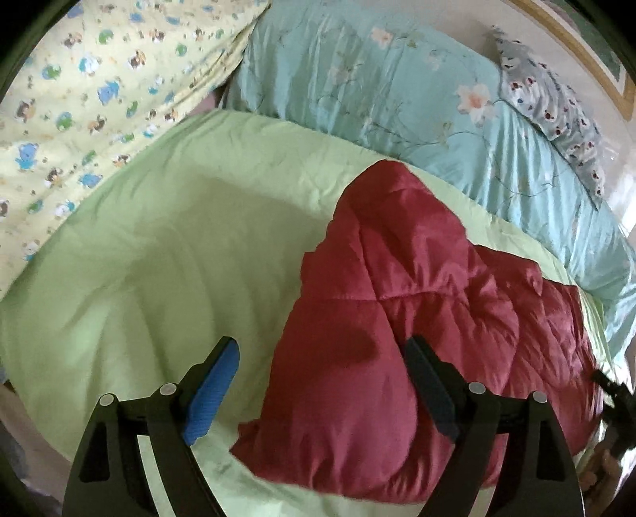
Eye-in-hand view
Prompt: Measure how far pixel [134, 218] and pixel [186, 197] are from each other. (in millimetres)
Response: approximately 84 mm

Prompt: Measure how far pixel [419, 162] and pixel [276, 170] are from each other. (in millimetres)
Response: approximately 360 mm

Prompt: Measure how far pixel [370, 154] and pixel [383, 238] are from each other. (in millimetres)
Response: approximately 431 mm

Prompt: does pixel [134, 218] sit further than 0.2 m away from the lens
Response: yes

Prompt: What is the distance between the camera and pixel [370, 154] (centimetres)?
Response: approximately 54.5 cm

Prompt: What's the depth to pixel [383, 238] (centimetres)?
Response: approximately 20.0 cm

